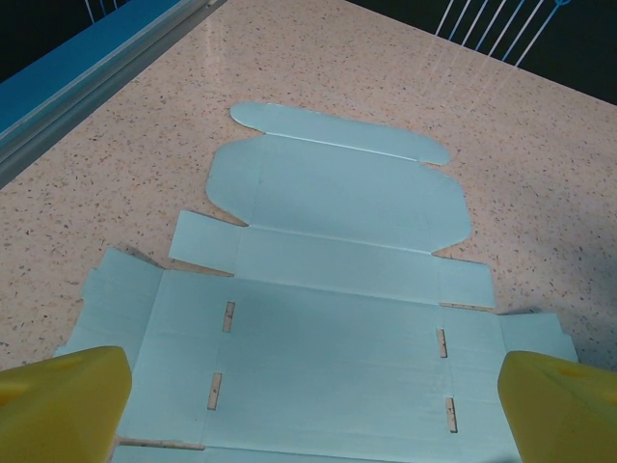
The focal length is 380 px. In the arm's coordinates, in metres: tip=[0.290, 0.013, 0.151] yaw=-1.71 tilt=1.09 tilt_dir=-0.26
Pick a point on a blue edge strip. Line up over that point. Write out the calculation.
Blue edge strip: pixel (37, 82)
Where the gripper would land: (262, 433)
Error right in the image ≈ -0.226 m
Error up in the image ≈ 0.277 m
Image right, in the arm's axes = (cos(yaw), sin(yaw)) = (cos(-1.71), sin(-1.71)) = (-0.139, -0.990)
Image up, in the arm's axes = (-sin(yaw), cos(yaw)) = (0.990, -0.139)
Move = error right × image right + error up × image up = -0.226 × (-0.139, -0.990) + 0.277 × (0.990, -0.139) = (0.306, 0.185) m
Target = tip + move = (0.290, 0.013) + (0.306, 0.185) = (0.596, 0.198) m
Length of the move = √(0.306² + 0.185²) = 0.358 m
Lined up before moving (within 0.02 m)? 0.358 ≥ 0.02, so no
